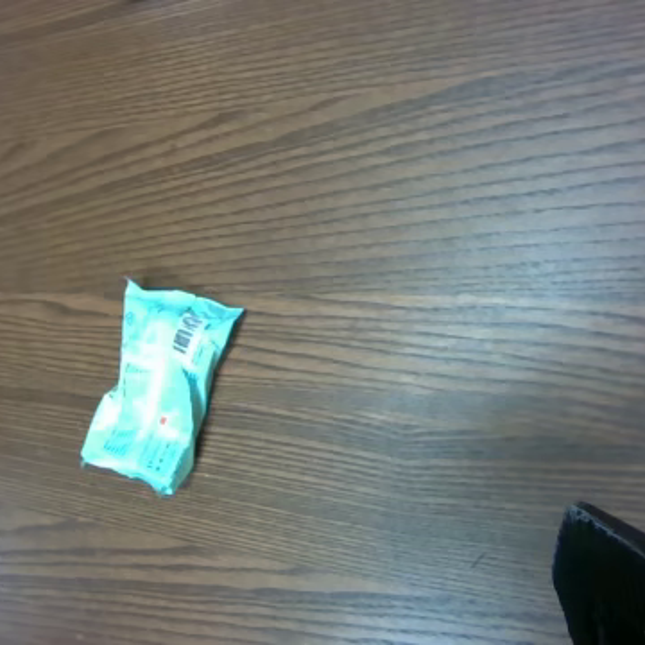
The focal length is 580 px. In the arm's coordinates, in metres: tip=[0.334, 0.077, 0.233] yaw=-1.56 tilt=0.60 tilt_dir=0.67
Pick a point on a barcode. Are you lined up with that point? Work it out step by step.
Barcode: at (190, 323)
Going straight down, the gripper lands at: (442, 399)
Error right in the image ≈ -0.151 m
Error up in the image ≈ 0.042 m
Image right, in the arm's axes = (cos(yaw), sin(yaw)) = (cos(-1.56), sin(-1.56)) = (0.011, -1.000)
Image up, in the arm's axes = (-sin(yaw), cos(yaw)) = (1.000, 0.011)
Move = error right × image right + error up × image up = -0.151 × (0.011, -1.000) + 0.042 × (1.000, 0.011) = (0.040, 0.151) m
New position = tip + move = (0.334, 0.077) + (0.040, 0.151) = (0.374, 0.228) m
Length of the move = √(0.040² + 0.151²) = 0.156 m
Lined up (within 0.02 m)? 0.156 ≥ 0.02, so no
